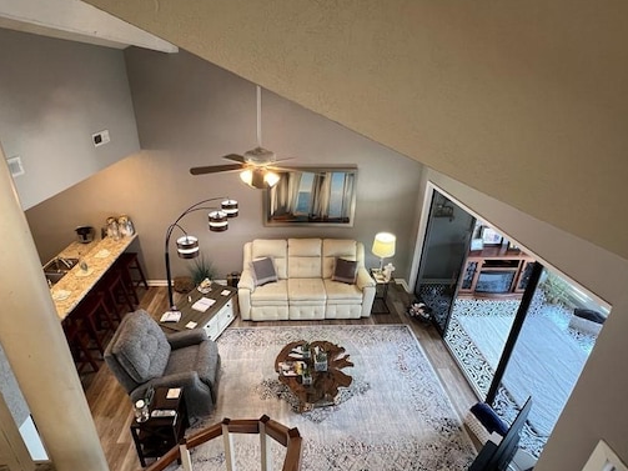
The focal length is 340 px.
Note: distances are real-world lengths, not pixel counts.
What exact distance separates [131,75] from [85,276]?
2663 mm

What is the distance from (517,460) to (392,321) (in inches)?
90.1

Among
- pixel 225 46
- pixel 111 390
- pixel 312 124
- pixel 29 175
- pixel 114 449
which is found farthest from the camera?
pixel 312 124

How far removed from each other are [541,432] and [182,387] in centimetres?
352

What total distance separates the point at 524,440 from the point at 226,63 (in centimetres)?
419

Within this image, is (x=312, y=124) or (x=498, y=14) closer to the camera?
(x=498, y=14)

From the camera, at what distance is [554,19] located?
28.1 inches

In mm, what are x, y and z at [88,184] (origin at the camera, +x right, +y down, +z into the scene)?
(-3313, -746, 4883)

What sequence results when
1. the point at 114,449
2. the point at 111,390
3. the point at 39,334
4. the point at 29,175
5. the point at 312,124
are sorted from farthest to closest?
the point at 312,124 → the point at 111,390 → the point at 114,449 → the point at 29,175 → the point at 39,334

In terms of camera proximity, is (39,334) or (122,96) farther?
(122,96)

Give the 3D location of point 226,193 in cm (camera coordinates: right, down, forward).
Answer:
(-135, -65, 521)

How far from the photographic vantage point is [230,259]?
5686 millimetres

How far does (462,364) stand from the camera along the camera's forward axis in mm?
4380

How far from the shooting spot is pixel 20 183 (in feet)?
8.32

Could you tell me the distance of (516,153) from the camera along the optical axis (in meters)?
0.83

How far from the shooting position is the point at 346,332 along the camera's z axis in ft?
15.8

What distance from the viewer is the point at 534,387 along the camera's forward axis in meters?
3.89

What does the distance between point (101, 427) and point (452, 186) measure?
4724mm

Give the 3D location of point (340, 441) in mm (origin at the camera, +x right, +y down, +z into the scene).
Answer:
(250, 2039, 3380)

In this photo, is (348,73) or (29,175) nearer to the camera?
(348,73)

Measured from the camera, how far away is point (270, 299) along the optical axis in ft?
15.8

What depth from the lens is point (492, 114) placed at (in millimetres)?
809

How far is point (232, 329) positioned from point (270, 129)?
288 centimetres
